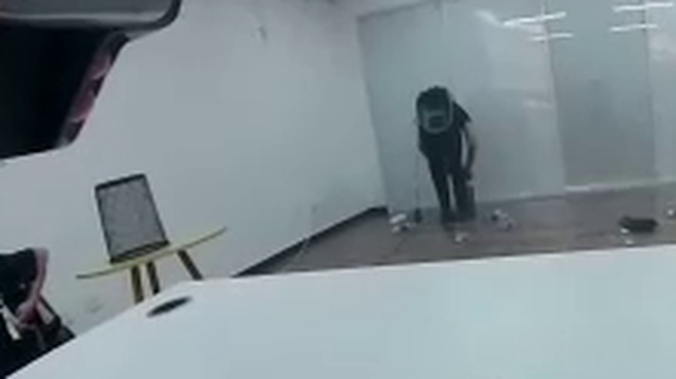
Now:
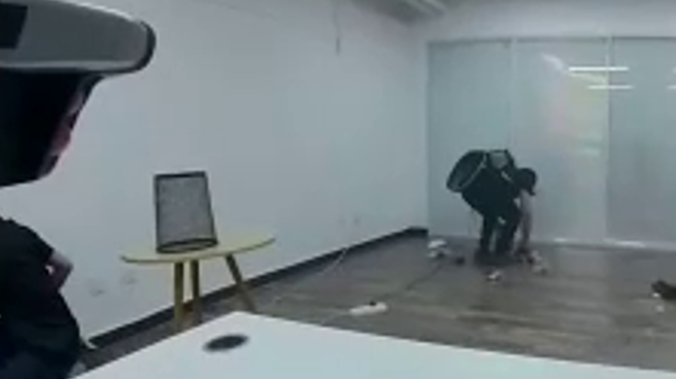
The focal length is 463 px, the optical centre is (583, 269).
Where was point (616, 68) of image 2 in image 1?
[552, 16]
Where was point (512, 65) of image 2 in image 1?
[445, 27]
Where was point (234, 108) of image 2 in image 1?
[168, 115]
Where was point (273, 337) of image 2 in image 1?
[219, 292]
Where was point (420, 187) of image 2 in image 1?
[372, 164]
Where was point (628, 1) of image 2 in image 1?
out of view
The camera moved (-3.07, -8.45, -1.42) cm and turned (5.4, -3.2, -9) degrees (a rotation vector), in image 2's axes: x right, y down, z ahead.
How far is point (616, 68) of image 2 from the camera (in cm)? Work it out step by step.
Same point in image 1: (552, 16)
Lens distortion: too large to triangulate
Estimated depth ≈ 444.7 cm
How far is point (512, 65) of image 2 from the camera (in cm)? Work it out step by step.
Same point in image 1: (445, 27)
Lens distortion: too large to triangulate
Estimated depth ≈ 457.2 cm
